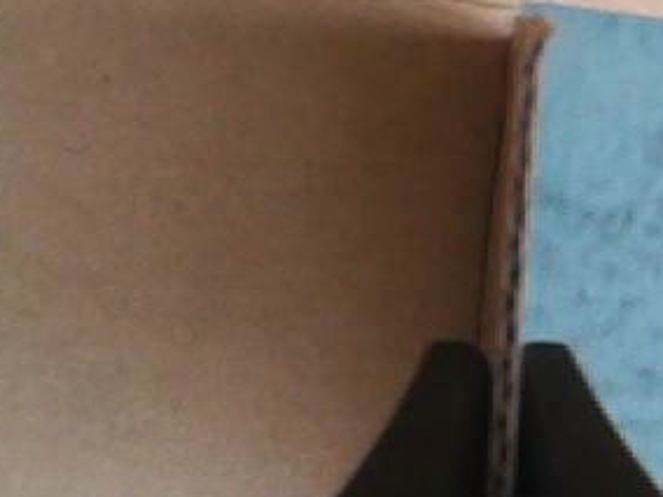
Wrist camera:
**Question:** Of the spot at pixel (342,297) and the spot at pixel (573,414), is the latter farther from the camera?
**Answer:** no

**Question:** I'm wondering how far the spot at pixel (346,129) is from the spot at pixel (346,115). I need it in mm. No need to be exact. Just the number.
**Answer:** 2

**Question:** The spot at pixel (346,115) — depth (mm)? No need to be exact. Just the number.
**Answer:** 171

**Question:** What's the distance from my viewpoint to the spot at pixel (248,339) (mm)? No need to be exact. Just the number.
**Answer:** 178

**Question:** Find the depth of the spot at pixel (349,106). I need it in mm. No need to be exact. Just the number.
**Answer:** 170

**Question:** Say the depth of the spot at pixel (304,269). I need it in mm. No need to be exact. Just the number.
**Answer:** 176

